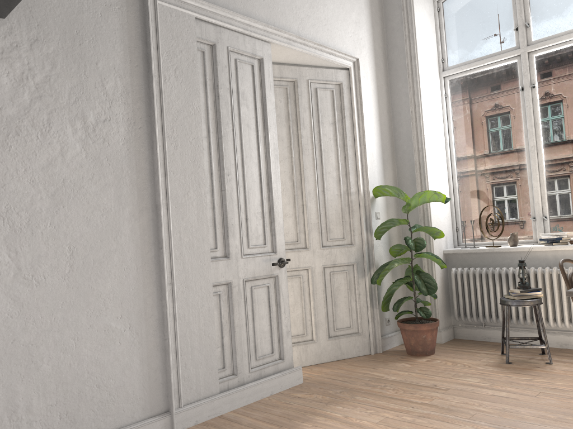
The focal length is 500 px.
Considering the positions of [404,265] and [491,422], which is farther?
[404,265]

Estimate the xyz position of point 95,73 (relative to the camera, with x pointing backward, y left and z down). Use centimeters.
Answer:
(-298, 115, -87)

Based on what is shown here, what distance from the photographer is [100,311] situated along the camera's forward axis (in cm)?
288

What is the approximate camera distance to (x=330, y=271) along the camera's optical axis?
4.71 metres

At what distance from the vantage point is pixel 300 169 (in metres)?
4.66

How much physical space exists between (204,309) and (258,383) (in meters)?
0.74

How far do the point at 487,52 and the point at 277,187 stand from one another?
287 cm

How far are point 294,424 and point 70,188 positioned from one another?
6.50 feet

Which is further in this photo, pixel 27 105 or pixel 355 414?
pixel 355 414

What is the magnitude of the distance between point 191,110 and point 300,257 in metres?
1.76

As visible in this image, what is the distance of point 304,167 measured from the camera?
15.3 ft

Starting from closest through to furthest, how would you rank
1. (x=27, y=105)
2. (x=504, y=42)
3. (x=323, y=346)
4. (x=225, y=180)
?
(x=27, y=105)
(x=225, y=180)
(x=323, y=346)
(x=504, y=42)

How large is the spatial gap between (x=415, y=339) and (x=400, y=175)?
1.76m

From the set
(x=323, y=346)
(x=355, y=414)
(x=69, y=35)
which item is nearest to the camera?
(x=69, y=35)

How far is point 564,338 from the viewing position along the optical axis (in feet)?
14.8

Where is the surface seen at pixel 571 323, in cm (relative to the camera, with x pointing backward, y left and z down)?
(-437, -251, 93)

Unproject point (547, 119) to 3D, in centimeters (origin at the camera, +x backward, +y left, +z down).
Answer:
(-481, -253, -96)

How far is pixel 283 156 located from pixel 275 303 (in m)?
1.41

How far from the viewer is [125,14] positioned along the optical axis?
10.4 ft

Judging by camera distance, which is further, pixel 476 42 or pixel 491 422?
pixel 476 42

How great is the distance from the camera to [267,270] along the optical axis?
3.91m

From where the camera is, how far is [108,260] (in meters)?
2.94

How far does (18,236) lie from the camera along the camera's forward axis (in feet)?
8.52
